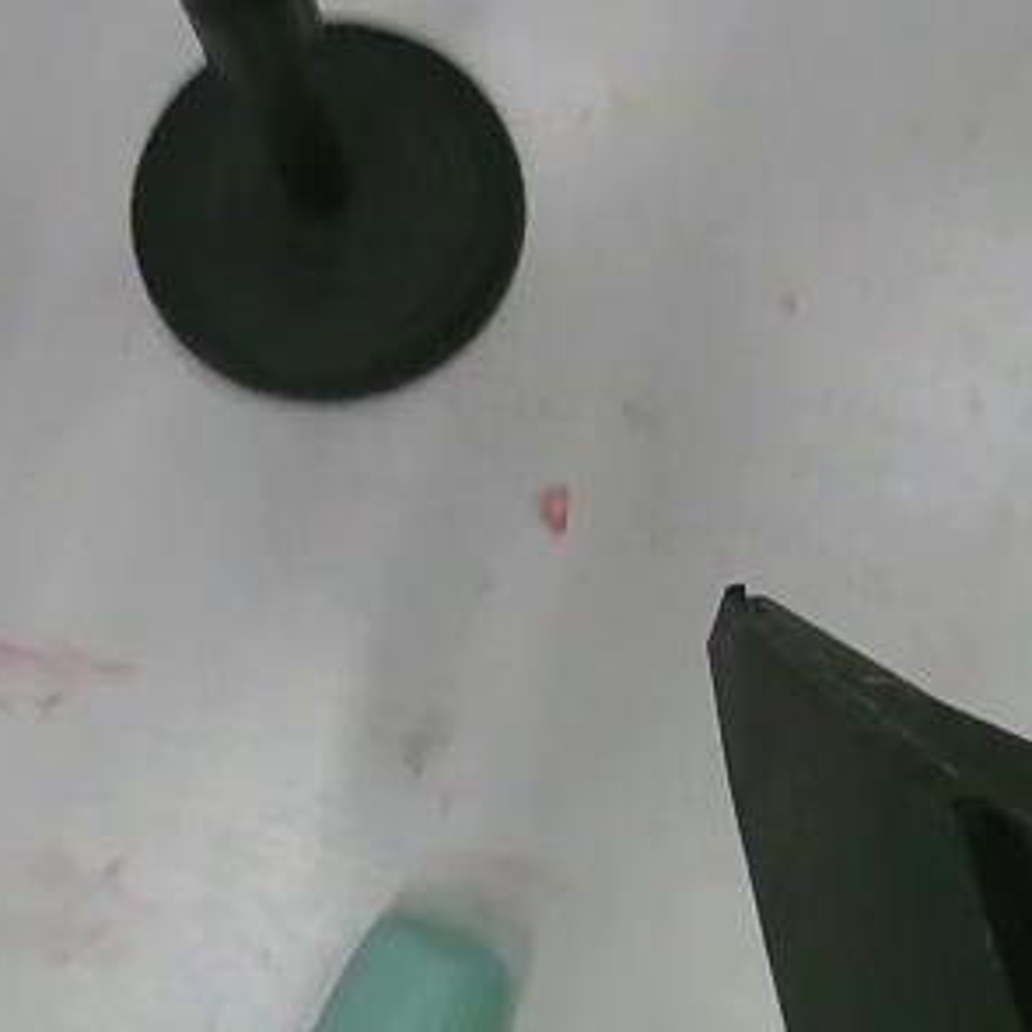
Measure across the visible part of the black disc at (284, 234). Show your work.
Actual span ≈ 10.7 cm
Edges: (149, 284), (511, 153)
Apparent span = √((511 - 149)² + (284 - 153)²) = 385 px
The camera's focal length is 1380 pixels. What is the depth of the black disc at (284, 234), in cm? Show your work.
Depth = focal length × actual span / apparent span = 1380 × 10.7 / 385 = 38.4 cm
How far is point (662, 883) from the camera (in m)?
0.35
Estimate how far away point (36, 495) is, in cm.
38.2
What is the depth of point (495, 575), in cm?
37.0
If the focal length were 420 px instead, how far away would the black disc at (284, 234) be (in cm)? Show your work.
Depth = focal length × actual span / apparent span = 420 × 10.7 / 385 = 11.7 cm
